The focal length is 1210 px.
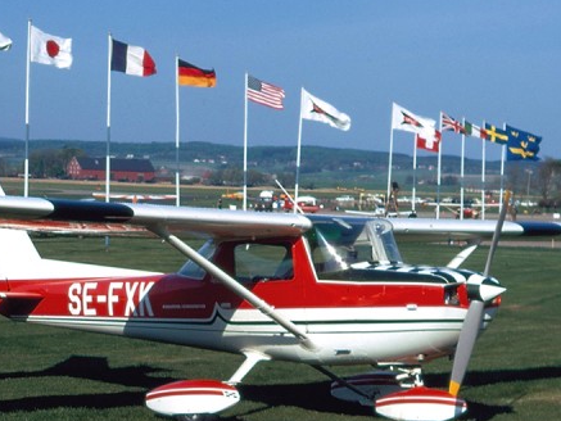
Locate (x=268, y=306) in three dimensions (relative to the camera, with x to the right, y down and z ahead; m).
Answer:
(-0.14, 1.13, 14.27)

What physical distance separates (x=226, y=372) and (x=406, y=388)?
14.5 feet

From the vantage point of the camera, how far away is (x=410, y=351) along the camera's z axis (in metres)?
13.8

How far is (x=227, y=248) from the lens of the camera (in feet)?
48.7

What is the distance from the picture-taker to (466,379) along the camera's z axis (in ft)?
59.5

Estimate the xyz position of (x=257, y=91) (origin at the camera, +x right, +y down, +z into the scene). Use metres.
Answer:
(-0.84, -4.26, 43.61)

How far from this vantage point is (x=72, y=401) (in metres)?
15.1

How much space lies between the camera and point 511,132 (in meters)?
50.1

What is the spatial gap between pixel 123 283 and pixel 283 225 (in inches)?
117

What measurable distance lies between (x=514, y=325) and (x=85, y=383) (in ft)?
44.0

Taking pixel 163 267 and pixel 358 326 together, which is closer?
pixel 358 326

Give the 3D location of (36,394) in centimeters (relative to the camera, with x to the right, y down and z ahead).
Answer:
(-317, 239, 1550)

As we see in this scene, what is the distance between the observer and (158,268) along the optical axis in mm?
39299

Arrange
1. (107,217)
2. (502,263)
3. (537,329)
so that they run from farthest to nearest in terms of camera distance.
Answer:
(502,263)
(537,329)
(107,217)

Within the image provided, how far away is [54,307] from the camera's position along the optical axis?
53.5 feet

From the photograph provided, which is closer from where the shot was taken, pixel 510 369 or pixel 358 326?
pixel 358 326

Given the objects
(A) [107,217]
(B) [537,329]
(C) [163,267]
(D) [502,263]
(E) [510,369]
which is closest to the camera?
(A) [107,217]

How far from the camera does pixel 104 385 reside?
16.8 metres

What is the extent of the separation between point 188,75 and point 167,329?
29.5m

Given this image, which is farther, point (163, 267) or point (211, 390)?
point (163, 267)

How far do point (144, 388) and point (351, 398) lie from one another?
307 centimetres

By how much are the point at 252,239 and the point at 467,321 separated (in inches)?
114

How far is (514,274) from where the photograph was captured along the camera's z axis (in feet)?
146
